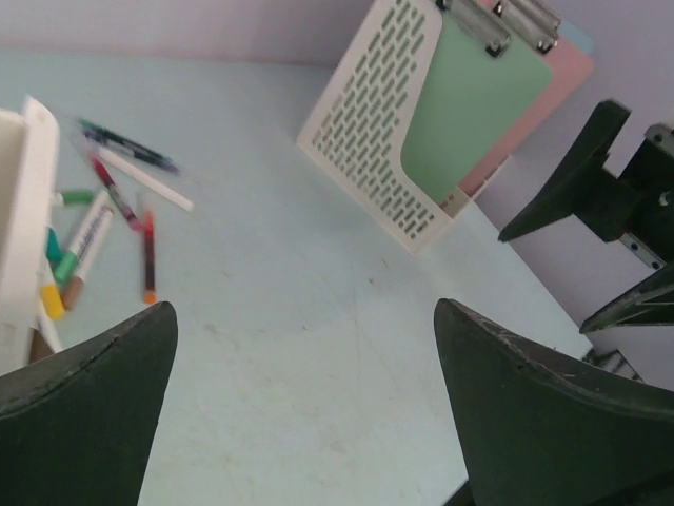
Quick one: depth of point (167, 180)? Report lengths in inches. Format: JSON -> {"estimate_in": 21.0}
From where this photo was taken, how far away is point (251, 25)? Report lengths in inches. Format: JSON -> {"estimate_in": 28.9}
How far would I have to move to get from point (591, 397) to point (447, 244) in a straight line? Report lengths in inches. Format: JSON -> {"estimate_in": 27.3}
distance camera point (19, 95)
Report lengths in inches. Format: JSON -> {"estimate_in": 19.5}
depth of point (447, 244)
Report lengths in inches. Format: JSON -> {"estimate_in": 29.5}
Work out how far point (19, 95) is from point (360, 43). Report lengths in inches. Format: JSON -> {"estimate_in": 16.3}
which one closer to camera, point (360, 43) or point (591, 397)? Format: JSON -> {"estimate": "point (591, 397)"}
